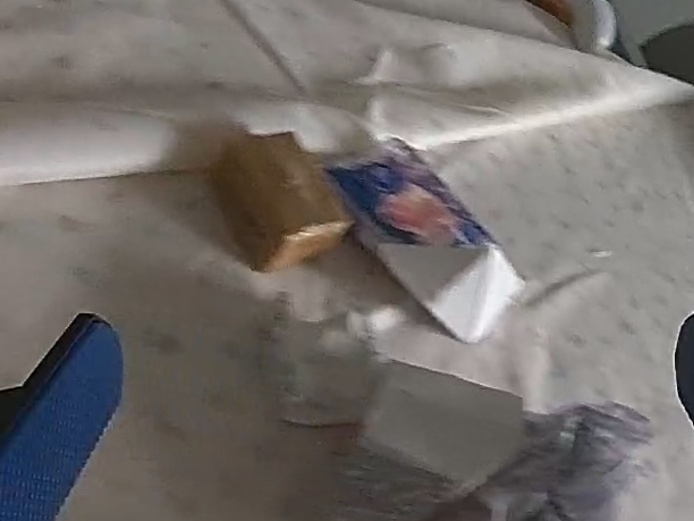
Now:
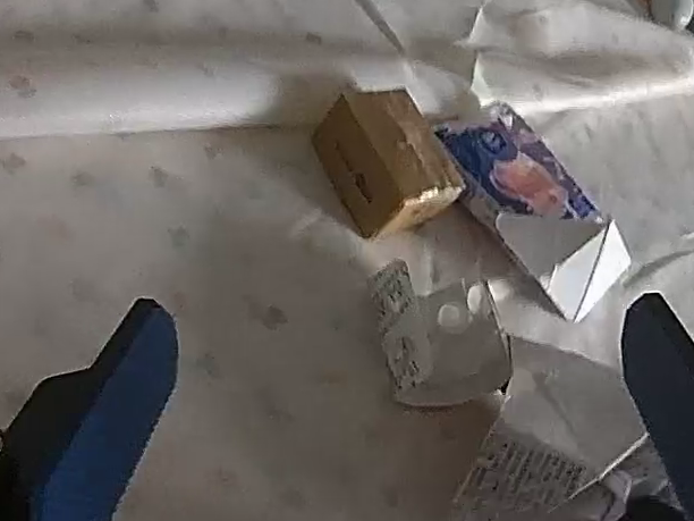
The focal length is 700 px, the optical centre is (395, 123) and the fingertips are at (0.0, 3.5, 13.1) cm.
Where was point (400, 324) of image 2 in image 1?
[284, 349]
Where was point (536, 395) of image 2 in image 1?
[404, 413]
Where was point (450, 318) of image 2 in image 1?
[337, 343]
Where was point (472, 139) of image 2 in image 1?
[361, 174]
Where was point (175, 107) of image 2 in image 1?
[78, 158]
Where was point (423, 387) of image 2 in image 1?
[308, 407]
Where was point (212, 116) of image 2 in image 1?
[113, 165]
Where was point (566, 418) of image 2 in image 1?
[432, 434]
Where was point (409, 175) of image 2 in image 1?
[293, 212]
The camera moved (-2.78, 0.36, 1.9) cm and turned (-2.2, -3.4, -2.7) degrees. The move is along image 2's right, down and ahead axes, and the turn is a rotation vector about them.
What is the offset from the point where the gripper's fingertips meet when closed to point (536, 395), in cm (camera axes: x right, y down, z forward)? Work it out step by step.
Same point in image 1: (404, 413)
Lens distortion: too large to triangulate
Depth by eye: about 18.3 cm
Right of the camera: about 4.0 cm
Down from the camera: about 7.6 cm
From the fingertips = (right, down, depth) - fingertips = (4.0, 7.6, 18.3) - (0.0, 3.5, 13.1) = (4.0, 4.1, 5.2) cm
Between the fingers? no
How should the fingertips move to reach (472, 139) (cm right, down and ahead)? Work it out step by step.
Same point in image 1: (361, 174)
Lens distortion: small
With the camera's turn undone = (361, 174) rotated by (2.2, 3.4, 2.7) degrees = (401, 146)
Disparity in x = 401 - 472 = -71 px
Pixels from centre = 401 - 395 = 6 px
Depth = (focal length * move right - pixels from centre * move ahead) / disparity = (700 * (-2.78) - 6 * 1.9) / (-71) = (-1946 - 11.4) / (-71) = -1957.4 / (-71) = 27.6 cm
Right of the camera = (x - centre x) * depth / focal length = (472 - 395) * 27.6 / 700 = 3.0 cm
Down from the camera = (y - centre y) * depth / focal length = (139 - 123) * 27.6 / 700 = 0.6 cm
From the fingertips = (right, down, depth) - fingertips = (3.0, 0.6, 27.6) - (0.0, 3.5, 13.1) = (3.0, -2.9, 14.5) cm
Between the fingers? no
